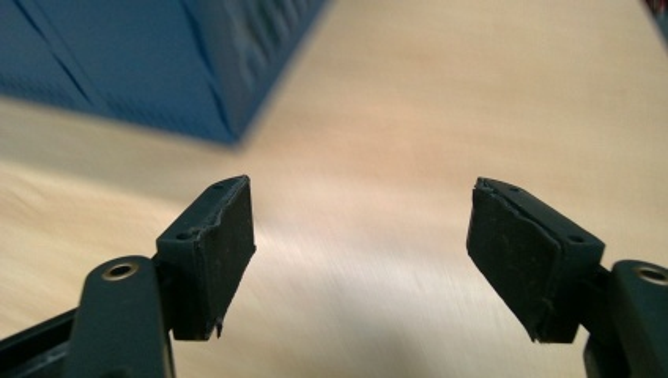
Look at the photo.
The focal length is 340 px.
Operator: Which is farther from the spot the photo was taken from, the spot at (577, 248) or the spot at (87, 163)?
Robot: In this photo, of the spot at (577, 248) and the spot at (87, 163), the more distant one is the spot at (87, 163).
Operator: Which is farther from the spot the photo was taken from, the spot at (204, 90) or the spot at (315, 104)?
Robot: In this photo, of the spot at (204, 90) and the spot at (315, 104), the more distant one is the spot at (315, 104).
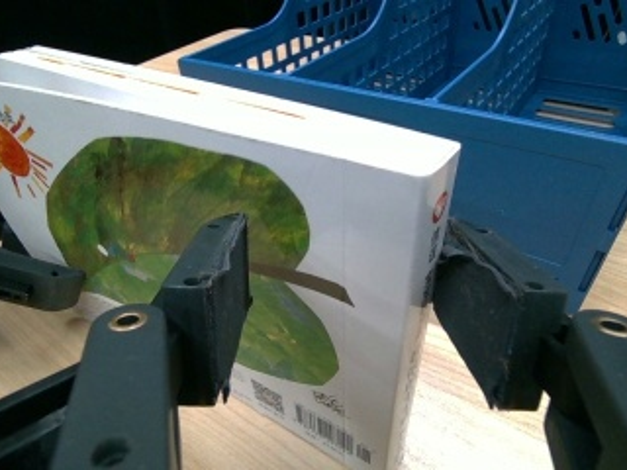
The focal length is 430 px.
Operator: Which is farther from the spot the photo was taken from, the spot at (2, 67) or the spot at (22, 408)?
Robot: In this photo, of the spot at (2, 67) and the spot at (22, 408), the more distant one is the spot at (2, 67).
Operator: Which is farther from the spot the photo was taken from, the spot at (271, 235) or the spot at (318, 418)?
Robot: In this photo, of the spot at (271, 235) and the spot at (318, 418), the more distant one is the spot at (318, 418).
